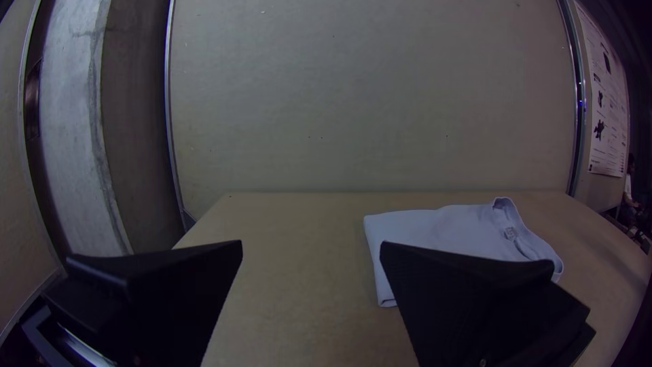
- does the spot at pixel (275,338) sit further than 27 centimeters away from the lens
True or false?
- False
